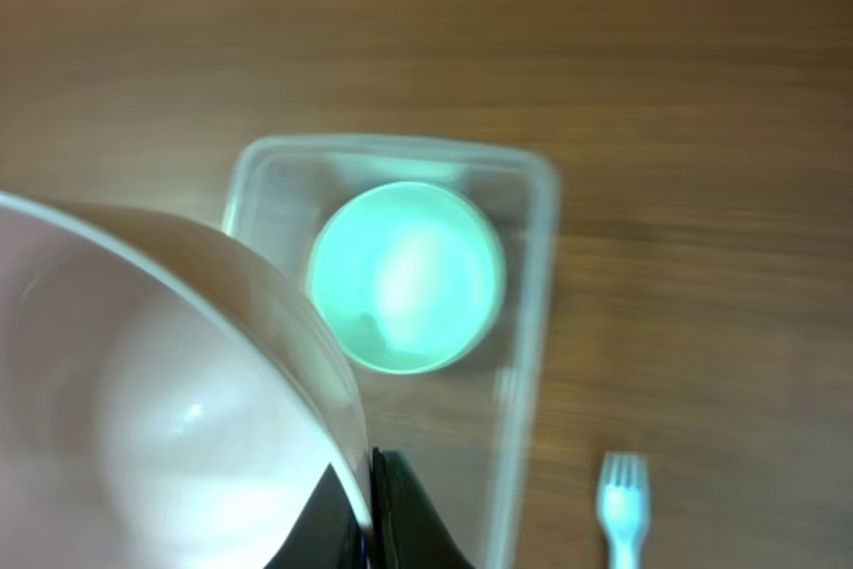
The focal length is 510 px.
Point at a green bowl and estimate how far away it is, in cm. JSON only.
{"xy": [406, 258], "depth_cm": 36.7}
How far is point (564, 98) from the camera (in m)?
0.37
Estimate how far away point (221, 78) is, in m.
0.44
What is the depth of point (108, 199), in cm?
44.8
